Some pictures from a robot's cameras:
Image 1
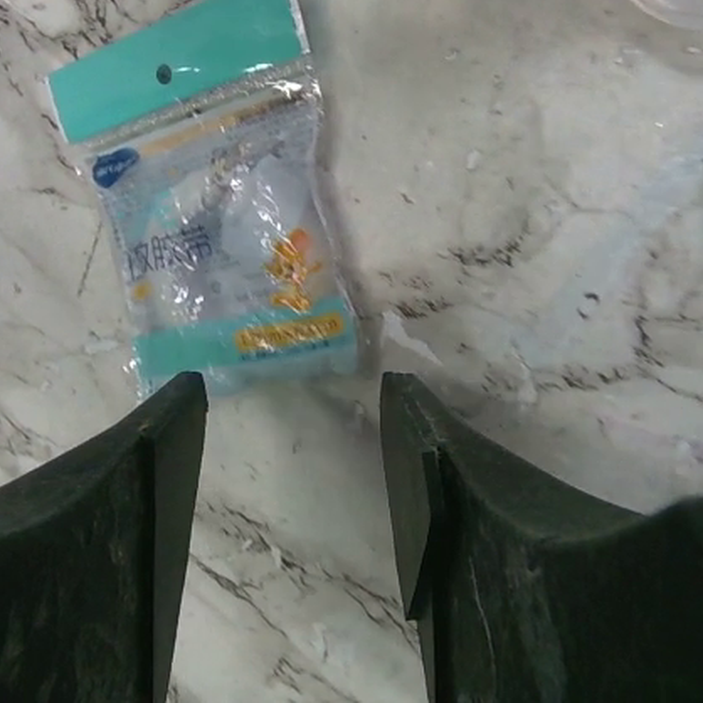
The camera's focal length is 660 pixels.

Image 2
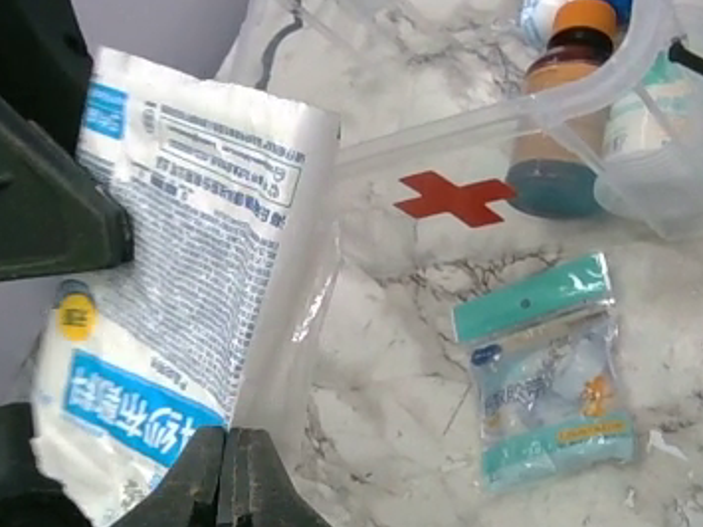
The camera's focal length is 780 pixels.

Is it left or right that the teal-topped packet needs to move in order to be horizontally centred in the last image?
left
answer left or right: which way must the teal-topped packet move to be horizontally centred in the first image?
right
